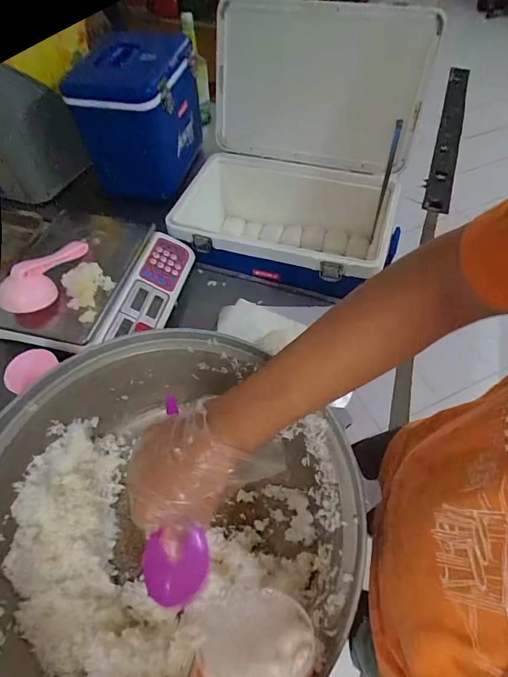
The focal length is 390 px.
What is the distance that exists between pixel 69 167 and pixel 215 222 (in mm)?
391

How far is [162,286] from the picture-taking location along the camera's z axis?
80.6 cm

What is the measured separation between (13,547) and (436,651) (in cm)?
48.9

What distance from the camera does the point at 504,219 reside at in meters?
0.275

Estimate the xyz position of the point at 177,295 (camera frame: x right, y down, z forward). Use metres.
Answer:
(-0.162, -0.093, 0.823)

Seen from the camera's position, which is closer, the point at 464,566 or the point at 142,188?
the point at 464,566

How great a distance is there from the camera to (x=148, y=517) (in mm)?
338

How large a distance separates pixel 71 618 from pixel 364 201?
100.0 cm

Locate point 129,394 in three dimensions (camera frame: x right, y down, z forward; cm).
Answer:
(-20.5, 9.2, 63.7)

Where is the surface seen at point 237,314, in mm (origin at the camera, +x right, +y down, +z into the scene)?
(-36, -51, 818)

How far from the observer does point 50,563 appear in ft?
1.703

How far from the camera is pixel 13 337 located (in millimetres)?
711

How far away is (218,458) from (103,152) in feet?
2.794

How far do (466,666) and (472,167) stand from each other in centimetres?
274.2

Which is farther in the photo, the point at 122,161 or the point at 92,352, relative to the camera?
the point at 122,161

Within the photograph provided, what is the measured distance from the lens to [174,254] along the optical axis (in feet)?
2.760

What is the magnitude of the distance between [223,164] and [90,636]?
0.988 meters

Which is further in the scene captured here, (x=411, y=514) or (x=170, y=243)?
(x=170, y=243)

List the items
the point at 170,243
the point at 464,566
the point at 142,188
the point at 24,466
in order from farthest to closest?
the point at 142,188 > the point at 170,243 > the point at 24,466 > the point at 464,566

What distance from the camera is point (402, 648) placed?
37.0 centimetres

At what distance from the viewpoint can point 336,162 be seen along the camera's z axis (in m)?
0.958

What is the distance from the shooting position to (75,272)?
73.1 centimetres

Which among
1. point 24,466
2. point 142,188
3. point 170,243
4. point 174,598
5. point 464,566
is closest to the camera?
point 464,566
